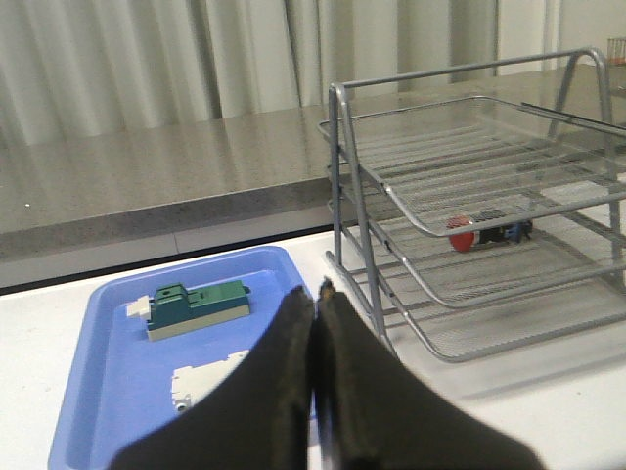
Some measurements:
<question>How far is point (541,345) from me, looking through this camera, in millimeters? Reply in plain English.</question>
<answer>Point (541,345) is at a depth of 484 millimeters.</answer>
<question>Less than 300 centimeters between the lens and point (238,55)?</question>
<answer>Yes</answer>
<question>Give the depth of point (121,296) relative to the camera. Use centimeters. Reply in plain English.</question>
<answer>The depth of point (121,296) is 64.1 centimeters.</answer>
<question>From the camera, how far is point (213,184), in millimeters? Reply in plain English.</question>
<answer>The range from the camera to point (213,184) is 779 millimeters.</answer>
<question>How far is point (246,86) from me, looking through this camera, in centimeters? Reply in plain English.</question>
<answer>Looking through the camera, point (246,86) is about 130.7 centimeters away.</answer>
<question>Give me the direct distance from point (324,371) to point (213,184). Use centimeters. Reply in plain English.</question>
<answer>The 3D distance between point (324,371) and point (213,184) comes to 70.5 centimeters.</answer>
